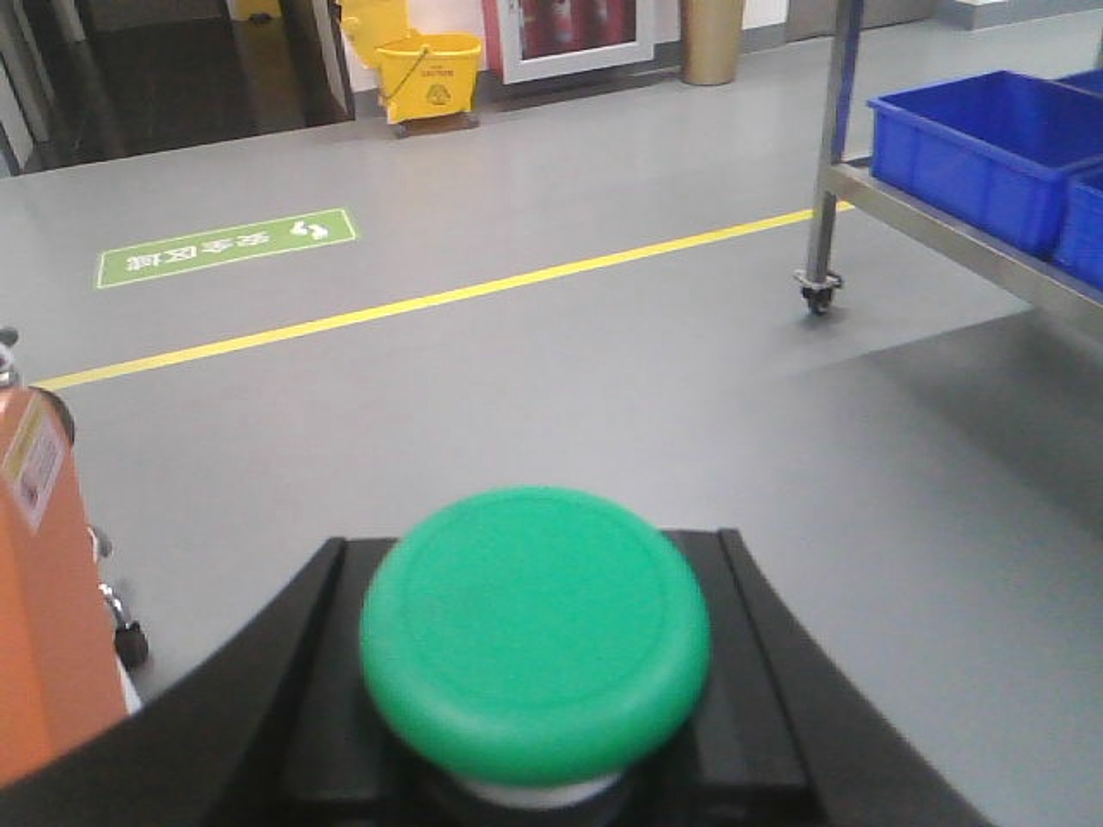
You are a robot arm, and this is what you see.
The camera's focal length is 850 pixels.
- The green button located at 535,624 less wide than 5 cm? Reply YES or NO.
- YES.
